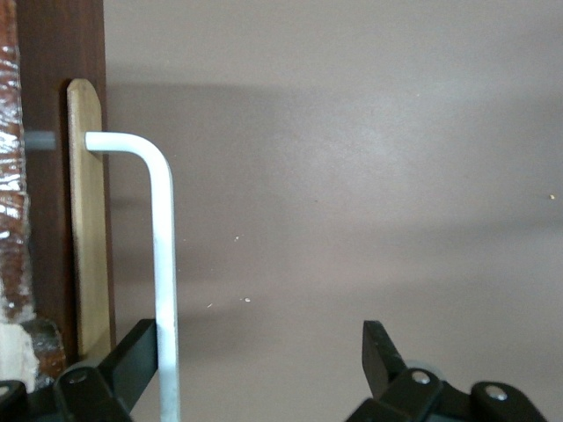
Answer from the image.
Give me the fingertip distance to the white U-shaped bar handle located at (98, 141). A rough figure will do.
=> 0.12 m
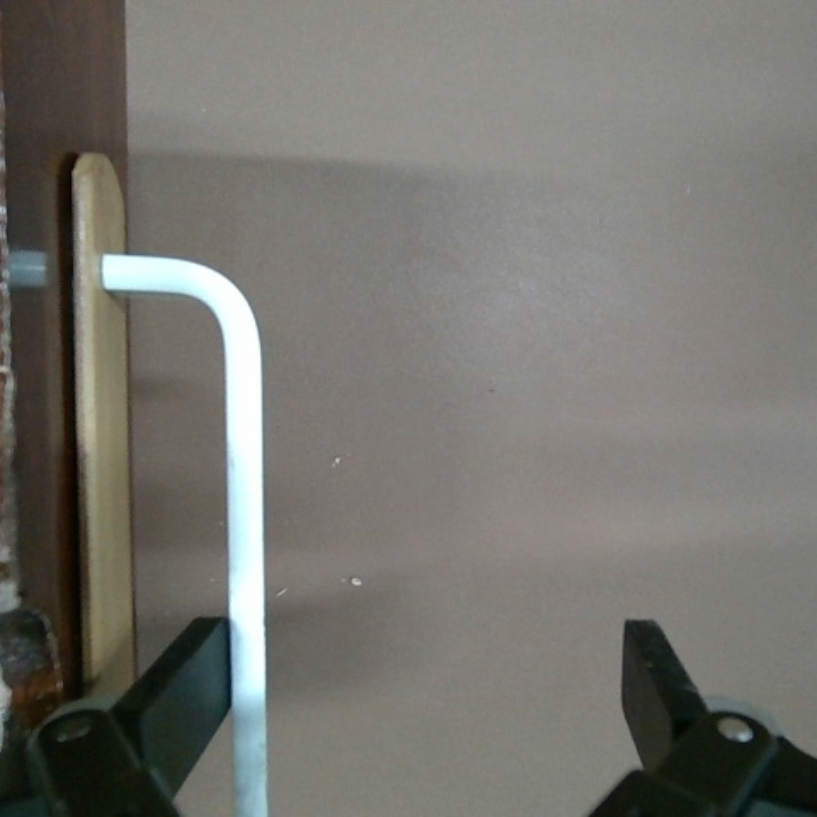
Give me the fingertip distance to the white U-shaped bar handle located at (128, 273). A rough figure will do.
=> 0.11 m
